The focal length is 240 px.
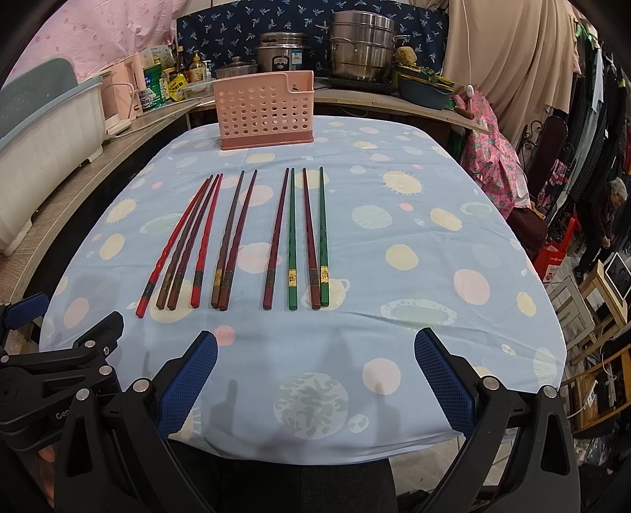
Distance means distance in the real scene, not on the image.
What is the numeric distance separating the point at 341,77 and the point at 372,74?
0.123 metres

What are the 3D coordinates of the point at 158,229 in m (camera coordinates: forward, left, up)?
(0.266, 0.205, 0.046)

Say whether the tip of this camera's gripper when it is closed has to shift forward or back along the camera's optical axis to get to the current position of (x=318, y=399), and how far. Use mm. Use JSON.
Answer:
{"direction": "forward", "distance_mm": 23}

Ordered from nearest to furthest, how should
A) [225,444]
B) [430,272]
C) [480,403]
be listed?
[480,403] → [225,444] → [430,272]

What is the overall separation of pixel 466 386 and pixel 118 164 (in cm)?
55.0

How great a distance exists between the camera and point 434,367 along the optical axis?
8.8cm

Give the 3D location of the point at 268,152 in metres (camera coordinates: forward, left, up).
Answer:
(0.398, 0.087, 0.201)

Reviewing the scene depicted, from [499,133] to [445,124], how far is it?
32.0cm

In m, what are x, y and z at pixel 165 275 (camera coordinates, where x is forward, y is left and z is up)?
(0.217, 0.156, -0.010)

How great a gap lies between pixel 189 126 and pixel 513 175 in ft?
4.297

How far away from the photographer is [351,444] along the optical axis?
0.133 m

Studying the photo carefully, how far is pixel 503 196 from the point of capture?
2.662ft

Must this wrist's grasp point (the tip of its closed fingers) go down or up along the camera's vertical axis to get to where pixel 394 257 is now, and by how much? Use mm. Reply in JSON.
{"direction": "up", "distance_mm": 45}

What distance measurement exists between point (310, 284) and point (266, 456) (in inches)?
5.79

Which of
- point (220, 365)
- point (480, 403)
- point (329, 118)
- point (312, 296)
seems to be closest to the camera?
point (480, 403)

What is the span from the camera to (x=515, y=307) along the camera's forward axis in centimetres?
19.9

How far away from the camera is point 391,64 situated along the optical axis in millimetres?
720

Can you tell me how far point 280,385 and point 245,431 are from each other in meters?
0.043

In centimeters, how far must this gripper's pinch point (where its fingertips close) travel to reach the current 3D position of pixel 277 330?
7.0

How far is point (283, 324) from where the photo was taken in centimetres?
19.2

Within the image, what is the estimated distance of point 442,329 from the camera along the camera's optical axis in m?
0.188

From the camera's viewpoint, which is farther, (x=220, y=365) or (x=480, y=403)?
(x=220, y=365)

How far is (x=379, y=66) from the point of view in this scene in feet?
2.309

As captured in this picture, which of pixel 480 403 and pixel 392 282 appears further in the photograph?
pixel 392 282

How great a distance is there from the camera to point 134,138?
0.373m

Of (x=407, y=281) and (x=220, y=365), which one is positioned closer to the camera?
(x=220, y=365)

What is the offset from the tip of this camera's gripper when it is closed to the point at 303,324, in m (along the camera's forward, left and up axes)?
(0.063, 0.012, -0.011)
